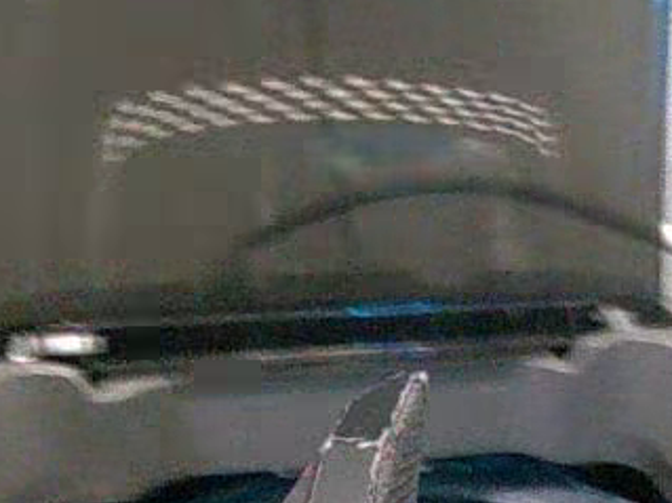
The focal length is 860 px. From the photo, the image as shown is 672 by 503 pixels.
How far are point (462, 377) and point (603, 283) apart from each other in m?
0.118

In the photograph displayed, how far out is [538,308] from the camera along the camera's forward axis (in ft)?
1.772

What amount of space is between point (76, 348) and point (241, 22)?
207mm

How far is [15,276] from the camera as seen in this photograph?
520 mm

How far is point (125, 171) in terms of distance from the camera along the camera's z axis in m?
0.519

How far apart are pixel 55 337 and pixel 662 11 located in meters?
0.412

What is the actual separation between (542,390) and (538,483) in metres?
0.078

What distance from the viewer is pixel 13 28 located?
1.610 ft

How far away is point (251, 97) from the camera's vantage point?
0.516 metres

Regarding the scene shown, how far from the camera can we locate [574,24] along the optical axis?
514 mm

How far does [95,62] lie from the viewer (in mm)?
500

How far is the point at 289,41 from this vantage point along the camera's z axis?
1.663 ft

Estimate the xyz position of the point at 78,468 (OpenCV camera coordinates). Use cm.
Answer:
(-14.2, 12.2, 50.1)

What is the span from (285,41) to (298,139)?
5.8 centimetres

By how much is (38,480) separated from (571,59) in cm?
39.2

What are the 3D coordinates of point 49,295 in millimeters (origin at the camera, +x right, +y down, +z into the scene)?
(-163, 26, 527)

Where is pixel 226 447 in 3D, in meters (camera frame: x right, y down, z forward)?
(-0.065, 0.119, 0.533)

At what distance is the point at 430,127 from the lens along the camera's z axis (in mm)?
529
